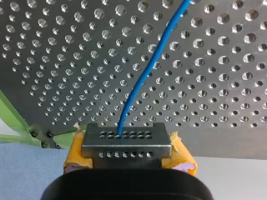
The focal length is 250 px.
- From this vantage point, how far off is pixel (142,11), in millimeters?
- 213 millimeters
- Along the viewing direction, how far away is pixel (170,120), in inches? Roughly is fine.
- 12 inches
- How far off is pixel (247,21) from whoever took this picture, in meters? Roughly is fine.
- 0.20 meters
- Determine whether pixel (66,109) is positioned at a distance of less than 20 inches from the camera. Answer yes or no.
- Yes
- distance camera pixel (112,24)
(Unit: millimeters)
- 228 millimeters
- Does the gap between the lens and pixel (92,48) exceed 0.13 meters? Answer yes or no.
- Yes
